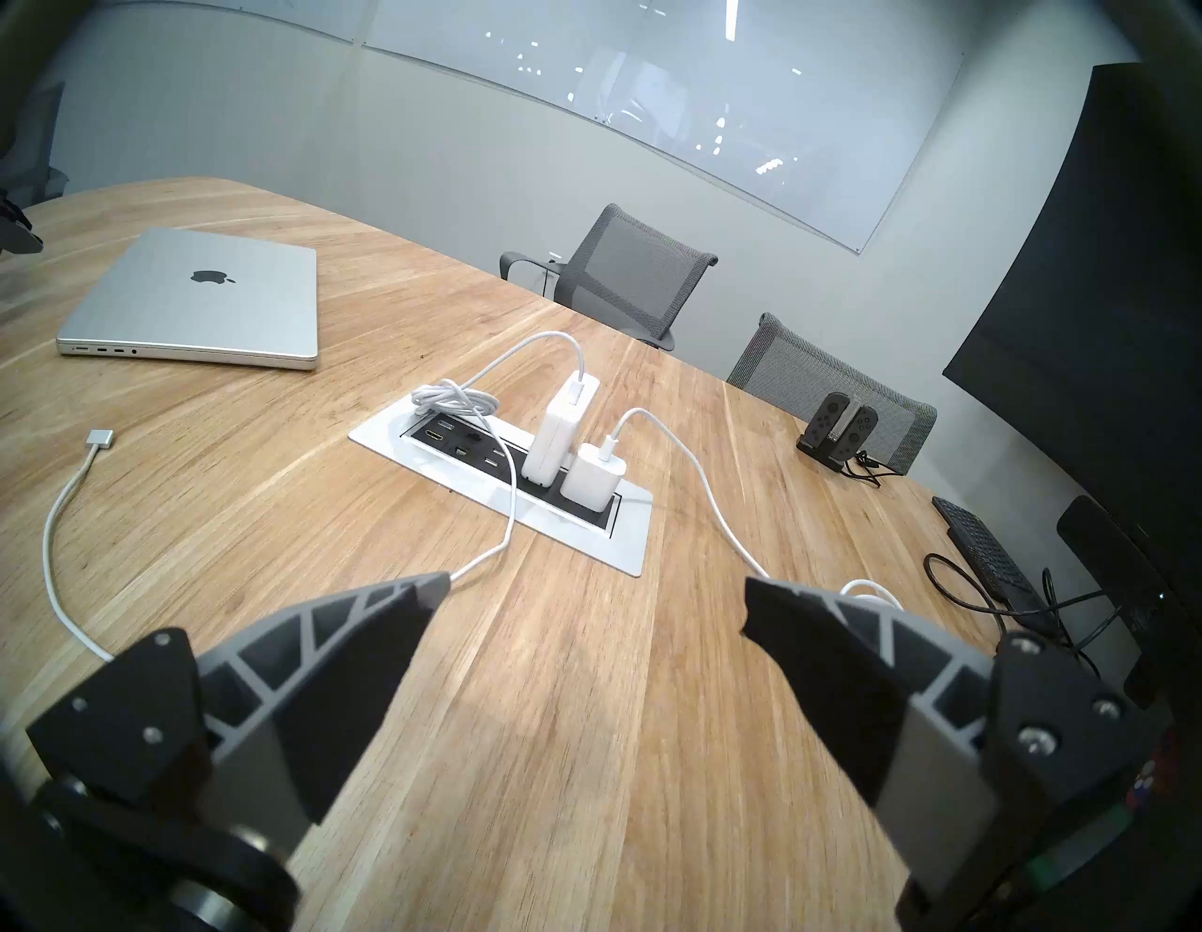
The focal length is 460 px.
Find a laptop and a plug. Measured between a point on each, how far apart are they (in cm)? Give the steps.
Laptop: pixel (185, 292), depth ≈ 36.5 cm
Plug: pixel (561, 419), depth ≈ 34.0 cm
Offset across the image ≈ 38.2 cm
Depth offset = 36.5 − 34.0 = 2.5 cm
Distance = √(offset across the image² + depth offset²) = √(38.2² + 2.5²) = 38.3 cm
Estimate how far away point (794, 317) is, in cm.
238.9
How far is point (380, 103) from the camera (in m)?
2.207
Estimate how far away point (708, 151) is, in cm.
212.8
